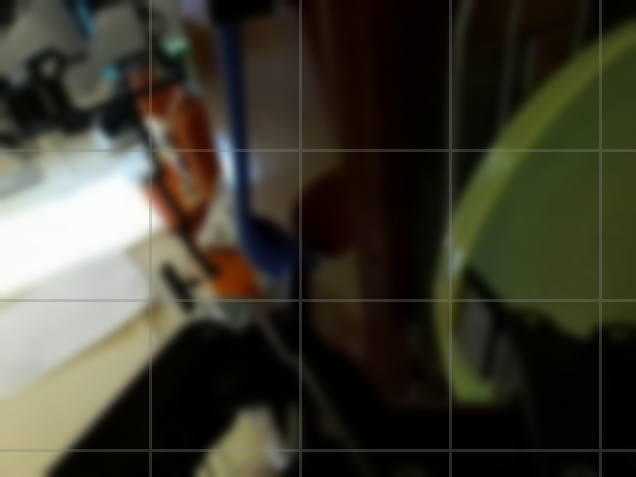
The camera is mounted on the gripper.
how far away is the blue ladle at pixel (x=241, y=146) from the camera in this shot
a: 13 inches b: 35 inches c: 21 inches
a

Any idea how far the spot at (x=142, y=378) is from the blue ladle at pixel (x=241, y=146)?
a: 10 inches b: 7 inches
a

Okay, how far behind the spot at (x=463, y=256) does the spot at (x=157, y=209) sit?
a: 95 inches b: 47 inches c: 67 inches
a

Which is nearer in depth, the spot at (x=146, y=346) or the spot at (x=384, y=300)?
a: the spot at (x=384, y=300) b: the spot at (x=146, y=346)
a

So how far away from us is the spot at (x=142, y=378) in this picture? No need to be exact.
4 inches

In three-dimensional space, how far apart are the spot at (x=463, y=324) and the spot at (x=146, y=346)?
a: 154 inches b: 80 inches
b

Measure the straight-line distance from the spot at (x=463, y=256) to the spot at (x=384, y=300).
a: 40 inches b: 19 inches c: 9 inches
c

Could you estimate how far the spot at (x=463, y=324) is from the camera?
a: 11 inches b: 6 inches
b

